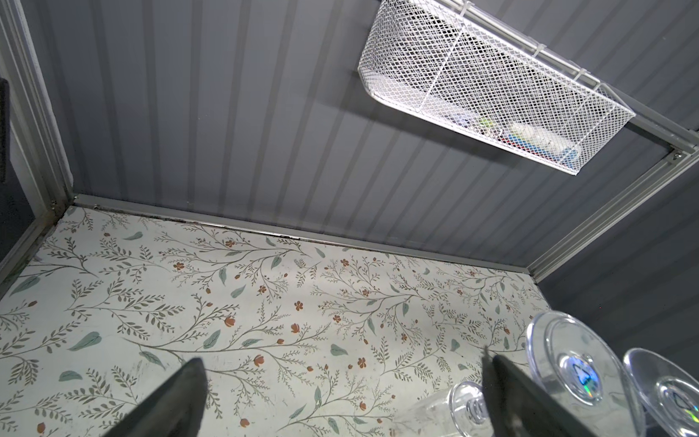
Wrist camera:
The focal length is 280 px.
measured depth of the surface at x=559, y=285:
86.3 cm
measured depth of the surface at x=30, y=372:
33.4 cm
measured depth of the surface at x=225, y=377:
40.5 cm
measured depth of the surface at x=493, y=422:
9.0 cm
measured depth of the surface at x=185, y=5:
35.3 cm
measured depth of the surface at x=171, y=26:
36.5 cm
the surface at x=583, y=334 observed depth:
19.2 cm
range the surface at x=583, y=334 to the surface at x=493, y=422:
15.1 cm
